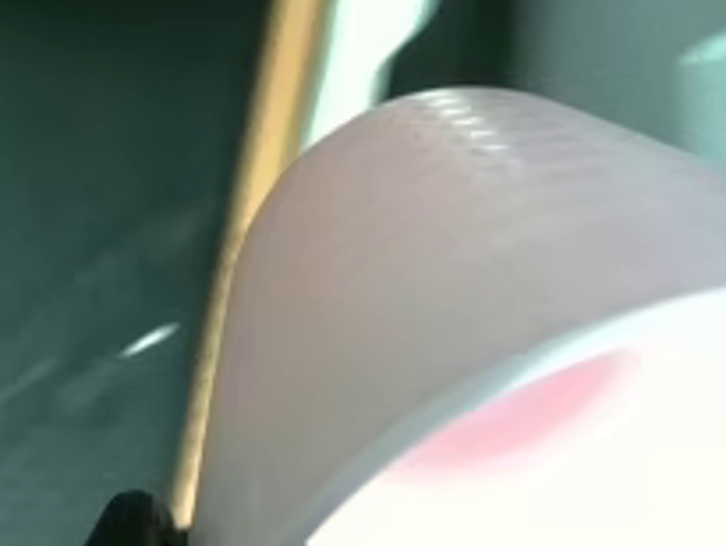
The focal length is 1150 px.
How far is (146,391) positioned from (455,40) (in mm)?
122

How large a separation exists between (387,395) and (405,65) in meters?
0.229

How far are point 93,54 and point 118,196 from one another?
0.032 meters

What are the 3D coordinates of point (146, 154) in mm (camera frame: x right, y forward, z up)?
(-49, 252, 26)

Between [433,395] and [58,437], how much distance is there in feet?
0.636

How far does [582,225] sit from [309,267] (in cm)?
2.9

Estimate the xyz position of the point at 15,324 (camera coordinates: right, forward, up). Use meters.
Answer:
(-0.073, 0.237, -0.011)

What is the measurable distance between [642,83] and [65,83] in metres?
0.158

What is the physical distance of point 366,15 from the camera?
0.284 meters

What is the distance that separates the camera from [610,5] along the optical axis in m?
0.317

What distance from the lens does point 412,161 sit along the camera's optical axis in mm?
111

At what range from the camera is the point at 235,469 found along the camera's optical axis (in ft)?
0.279

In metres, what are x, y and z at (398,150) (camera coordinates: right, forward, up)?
(0.003, 0.117, 0.012)

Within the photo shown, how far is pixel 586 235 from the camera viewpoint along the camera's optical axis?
80 mm

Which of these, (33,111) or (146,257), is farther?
(146,257)

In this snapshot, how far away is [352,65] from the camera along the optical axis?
0.283 metres

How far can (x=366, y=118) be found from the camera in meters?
0.134

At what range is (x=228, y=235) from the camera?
0.887 feet

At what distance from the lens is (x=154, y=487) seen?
266 mm
